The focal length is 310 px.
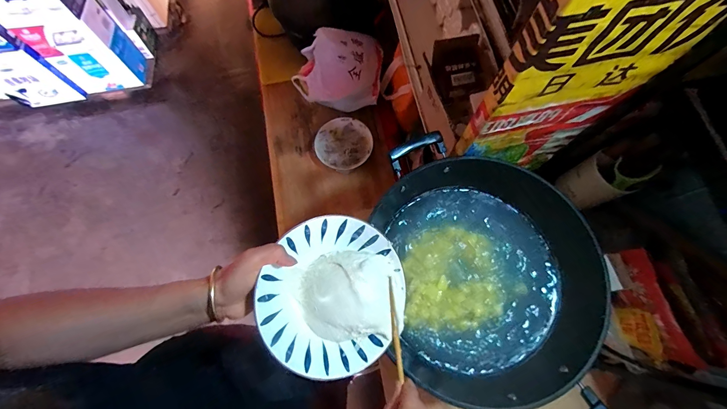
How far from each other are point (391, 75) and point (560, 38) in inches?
30.13

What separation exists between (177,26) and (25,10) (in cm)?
84.6

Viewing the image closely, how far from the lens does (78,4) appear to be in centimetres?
133.3

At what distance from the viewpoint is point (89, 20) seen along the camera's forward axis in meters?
1.390

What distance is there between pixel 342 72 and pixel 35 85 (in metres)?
1.832

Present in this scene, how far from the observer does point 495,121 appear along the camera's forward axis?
433 millimetres

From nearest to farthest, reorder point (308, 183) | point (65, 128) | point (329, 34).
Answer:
point (329, 34), point (308, 183), point (65, 128)

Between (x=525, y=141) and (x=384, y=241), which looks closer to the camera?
(x=384, y=241)

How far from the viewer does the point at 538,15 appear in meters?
0.295

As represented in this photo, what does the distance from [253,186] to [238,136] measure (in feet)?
1.183

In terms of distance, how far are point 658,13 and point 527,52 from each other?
0.394ft

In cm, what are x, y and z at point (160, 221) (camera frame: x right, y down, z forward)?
(-103.6, 8.7, 158.2)

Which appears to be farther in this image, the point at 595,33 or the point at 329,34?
the point at 329,34

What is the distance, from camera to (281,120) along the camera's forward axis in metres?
1.065

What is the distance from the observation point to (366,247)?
435 millimetres

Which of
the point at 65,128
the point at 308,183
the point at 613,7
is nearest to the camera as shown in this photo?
the point at 613,7

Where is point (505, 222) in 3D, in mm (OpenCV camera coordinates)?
(265, 33, 577)

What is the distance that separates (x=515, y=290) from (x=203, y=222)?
58.85 inches

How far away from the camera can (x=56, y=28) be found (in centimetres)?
139.5

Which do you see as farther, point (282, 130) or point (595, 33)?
point (282, 130)

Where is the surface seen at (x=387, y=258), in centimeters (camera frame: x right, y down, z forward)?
(3.3, 7.5, 42.9)

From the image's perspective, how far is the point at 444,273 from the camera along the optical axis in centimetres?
54.7

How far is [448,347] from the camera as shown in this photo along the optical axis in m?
0.510
